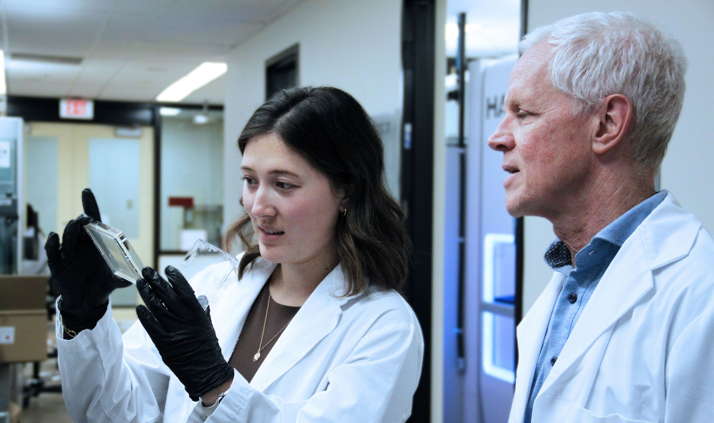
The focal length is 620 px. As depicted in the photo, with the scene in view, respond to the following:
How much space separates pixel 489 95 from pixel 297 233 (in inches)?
92.3

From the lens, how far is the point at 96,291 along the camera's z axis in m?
1.29

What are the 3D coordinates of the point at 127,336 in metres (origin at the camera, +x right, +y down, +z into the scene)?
(-0.58, 0.31, 1.55)

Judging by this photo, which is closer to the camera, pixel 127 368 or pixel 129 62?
pixel 127 368

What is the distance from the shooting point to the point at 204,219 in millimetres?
9422

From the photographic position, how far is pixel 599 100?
3.25 ft

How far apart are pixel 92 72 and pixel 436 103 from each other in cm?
558

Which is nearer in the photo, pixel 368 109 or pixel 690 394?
pixel 690 394

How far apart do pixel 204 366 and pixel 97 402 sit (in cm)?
39

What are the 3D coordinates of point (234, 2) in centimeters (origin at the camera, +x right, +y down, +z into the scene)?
(-91, -155, 458)

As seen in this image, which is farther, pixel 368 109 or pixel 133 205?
pixel 133 205

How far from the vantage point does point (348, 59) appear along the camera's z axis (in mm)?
3846

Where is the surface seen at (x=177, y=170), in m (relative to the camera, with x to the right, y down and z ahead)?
(-2.73, -0.63, 9.42)

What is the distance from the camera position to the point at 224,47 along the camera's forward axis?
20.1 feet

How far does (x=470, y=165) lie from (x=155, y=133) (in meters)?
6.92

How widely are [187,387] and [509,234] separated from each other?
2486mm

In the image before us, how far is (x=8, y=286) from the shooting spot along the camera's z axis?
3.56 m

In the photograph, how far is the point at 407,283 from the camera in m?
3.21

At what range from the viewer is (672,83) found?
3.24 feet

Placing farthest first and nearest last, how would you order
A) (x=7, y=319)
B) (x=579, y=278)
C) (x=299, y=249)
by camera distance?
(x=7, y=319), (x=299, y=249), (x=579, y=278)

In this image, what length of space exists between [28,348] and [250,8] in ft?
9.26

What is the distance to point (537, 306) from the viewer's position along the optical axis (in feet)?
3.99

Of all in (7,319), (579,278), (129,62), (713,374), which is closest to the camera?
(713,374)
